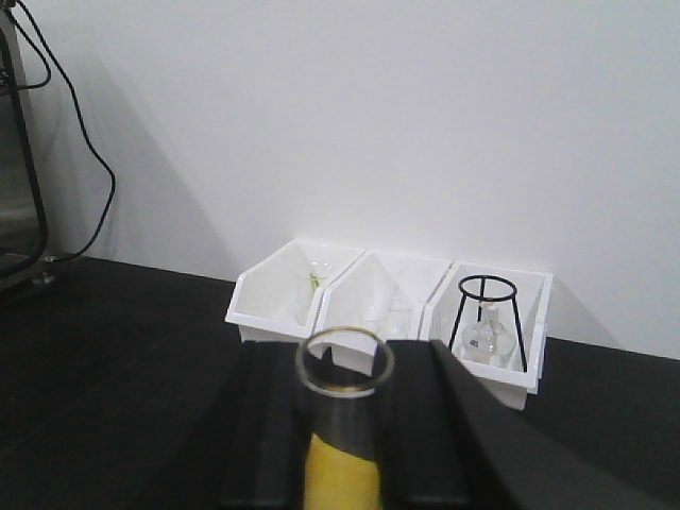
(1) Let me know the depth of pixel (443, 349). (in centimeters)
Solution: 11.4 centimeters
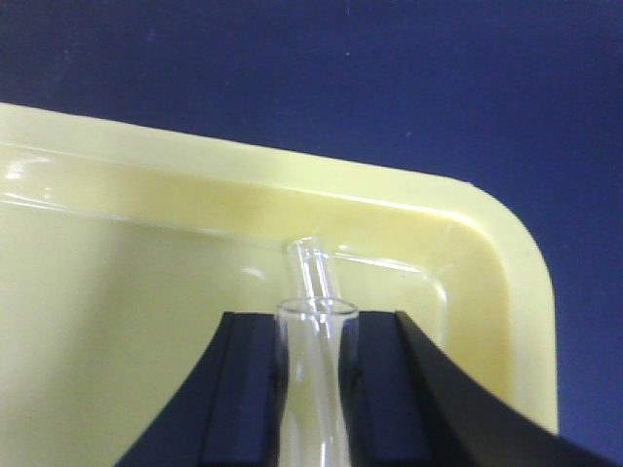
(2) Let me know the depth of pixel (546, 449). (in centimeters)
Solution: 6.5 centimeters
